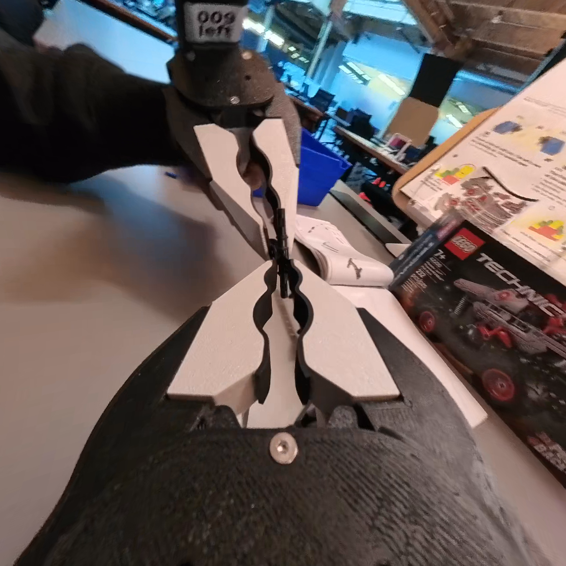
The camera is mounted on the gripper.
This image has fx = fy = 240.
Could you work out the distance between the spot at pixel (57, 396) and the spot at pixel (148, 284), in centimeters?
About 9.6 cm.
Tell me how far into the scene the spot at pixel (350, 551) sits, measured from the camera. Measure in centimeters.
About 3.8 cm.
Find the depth of the spot at pixel (57, 396). Measure in centimeters.
About 12.9 cm.
What's the straight distance from the spot at pixel (237, 331) over to the spot at pixel (350, 551), in centimeters?
About 5.9 cm.
Quick one: the spot at pixel (62, 505) or the spot at pixel (237, 331), which is farther out from the camera?
The spot at pixel (237, 331).
depth from camera for the spot at pixel (511, 123)
Measure in centimeters.
About 40.3 cm.
What's the camera's distance to the spot at pixel (360, 379), in centimeters?
About 6.8 cm.
camera to the spot at pixel (148, 284) distance pls
Measure in centimeters.
About 20.4 cm.
